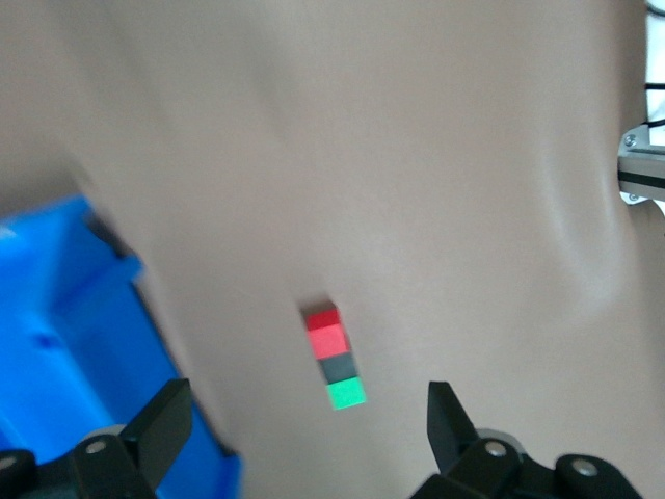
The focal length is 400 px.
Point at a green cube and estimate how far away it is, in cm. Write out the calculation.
Position in the image: (347, 392)
Edges: (331, 398), (362, 388)
Size in pixels = √((362 - 331)² + (398 - 388)²) = 33 px
Actual size ≈ 3.8 cm
Depth = focal length · actual size / size in pixels = 400 · 3.8 / 33 = 46.1 cm
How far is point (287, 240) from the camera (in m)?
0.40
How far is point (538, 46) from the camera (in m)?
0.36
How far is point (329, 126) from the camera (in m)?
0.36
